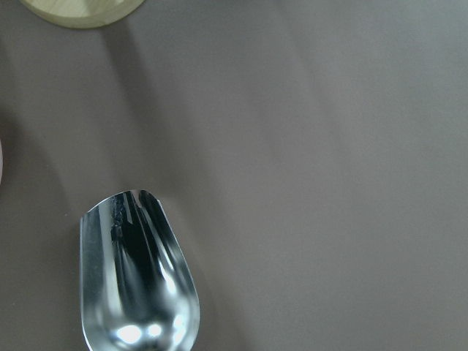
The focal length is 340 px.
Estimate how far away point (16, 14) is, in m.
0.30
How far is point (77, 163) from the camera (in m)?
0.30
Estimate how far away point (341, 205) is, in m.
0.29
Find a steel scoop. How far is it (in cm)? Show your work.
Pixel: (140, 306)
Edge pixels: (80, 270), (189, 270)
Size in pixels = 189 - 80 = 109 px
True size ≈ 8.8 cm
Distance = focal length · true size / size in pixels = 340 · 8.8 / 109 = 27.4 cm
